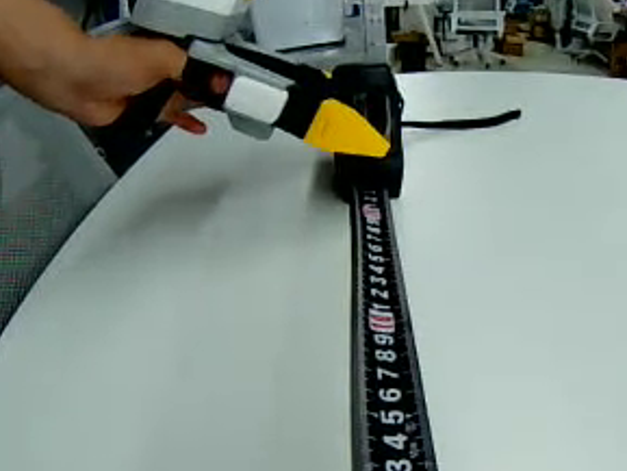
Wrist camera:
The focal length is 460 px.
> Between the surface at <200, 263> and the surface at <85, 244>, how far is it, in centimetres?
about 13.9 cm
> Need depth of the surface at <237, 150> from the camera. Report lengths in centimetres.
about 45.1 cm
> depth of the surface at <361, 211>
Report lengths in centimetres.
about 27.0 cm
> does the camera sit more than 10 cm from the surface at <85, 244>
yep
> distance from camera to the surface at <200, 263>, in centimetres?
about 27.6 cm
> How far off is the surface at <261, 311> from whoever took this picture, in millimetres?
about 225 mm
